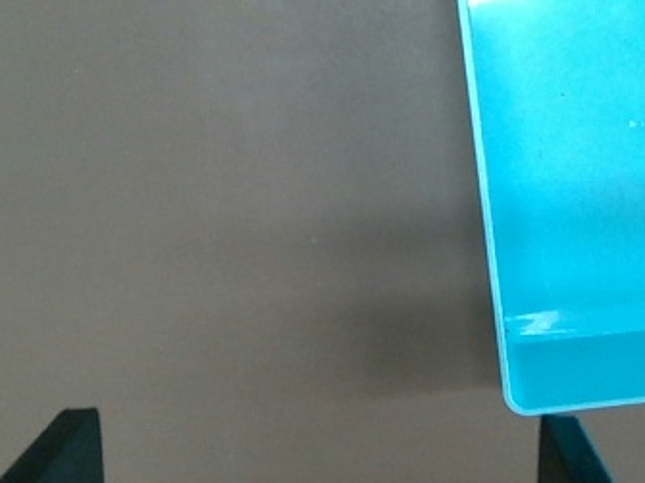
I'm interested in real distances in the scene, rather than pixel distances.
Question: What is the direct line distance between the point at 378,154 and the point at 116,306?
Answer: 23.2 cm

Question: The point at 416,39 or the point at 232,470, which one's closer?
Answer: The point at 416,39

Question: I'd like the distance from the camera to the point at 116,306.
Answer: 58.9 cm

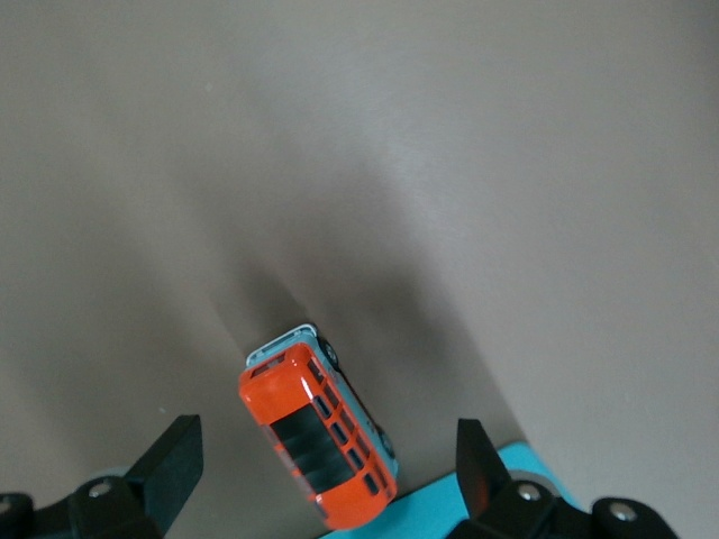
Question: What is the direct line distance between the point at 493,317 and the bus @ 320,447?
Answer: 13.3 cm

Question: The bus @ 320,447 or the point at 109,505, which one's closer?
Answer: The point at 109,505

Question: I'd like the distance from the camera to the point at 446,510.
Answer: 27.8 cm

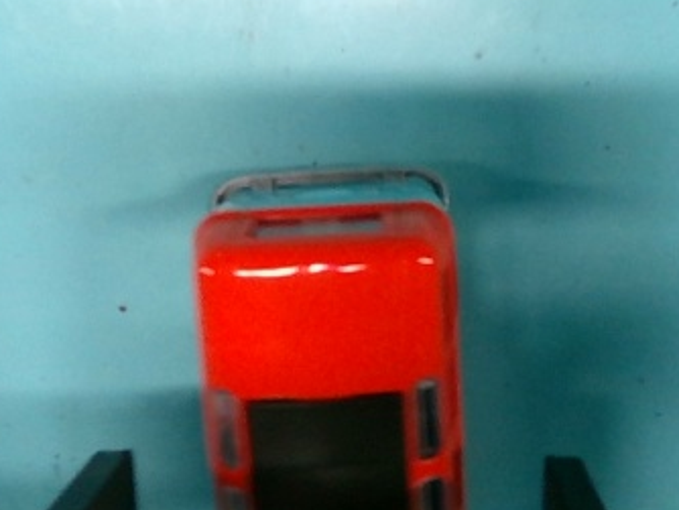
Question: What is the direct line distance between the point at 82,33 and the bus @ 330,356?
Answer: 9.4 cm

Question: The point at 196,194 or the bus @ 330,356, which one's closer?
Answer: The bus @ 330,356

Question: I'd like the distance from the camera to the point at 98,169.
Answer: 18.2 cm

